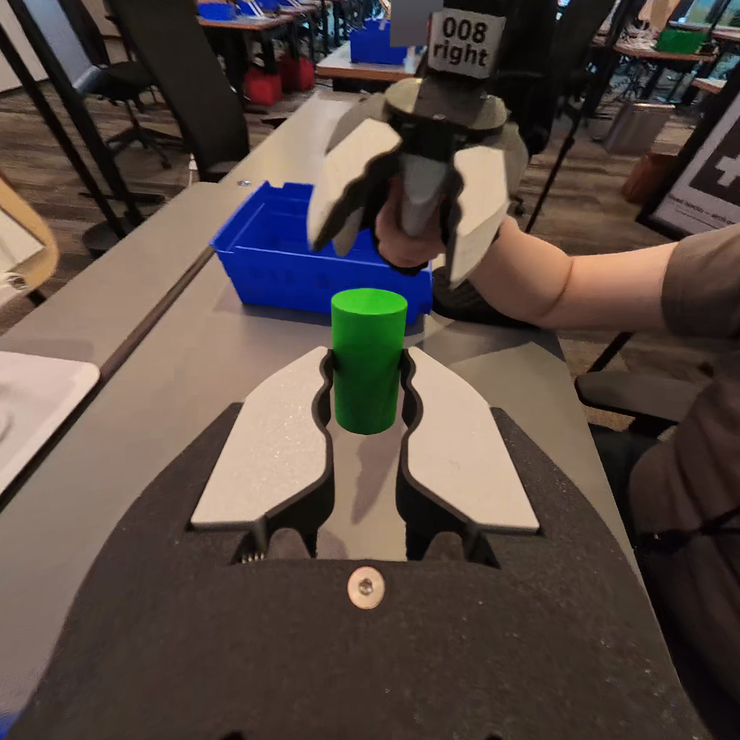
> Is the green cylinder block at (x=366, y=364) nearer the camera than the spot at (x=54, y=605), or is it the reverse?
green cylinder block at (x=366, y=364)
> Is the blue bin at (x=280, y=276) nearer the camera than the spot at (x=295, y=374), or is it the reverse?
spot at (x=295, y=374)
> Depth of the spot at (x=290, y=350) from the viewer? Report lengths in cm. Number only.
42.3
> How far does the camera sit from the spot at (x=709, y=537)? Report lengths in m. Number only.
0.318
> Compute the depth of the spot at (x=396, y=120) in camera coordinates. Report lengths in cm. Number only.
18.4
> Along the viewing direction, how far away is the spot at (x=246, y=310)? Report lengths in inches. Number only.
18.4
